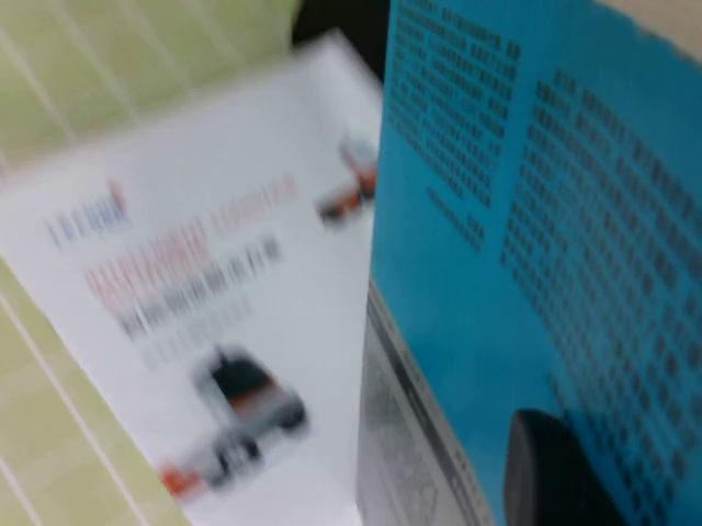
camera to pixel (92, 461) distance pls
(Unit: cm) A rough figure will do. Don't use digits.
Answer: Thirty-four centimetres.
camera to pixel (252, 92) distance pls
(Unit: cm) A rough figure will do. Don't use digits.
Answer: Forty centimetres.
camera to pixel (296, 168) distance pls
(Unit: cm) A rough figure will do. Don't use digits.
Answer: Thirty-nine centimetres.
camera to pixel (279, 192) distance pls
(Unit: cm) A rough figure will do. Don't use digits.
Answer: Thirty-eight centimetres.
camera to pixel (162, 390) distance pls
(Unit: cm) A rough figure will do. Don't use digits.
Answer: Thirty-four centimetres.
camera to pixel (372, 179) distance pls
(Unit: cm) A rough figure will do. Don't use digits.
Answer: Forty centimetres.
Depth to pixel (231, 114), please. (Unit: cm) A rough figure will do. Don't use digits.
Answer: Thirty-nine centimetres.
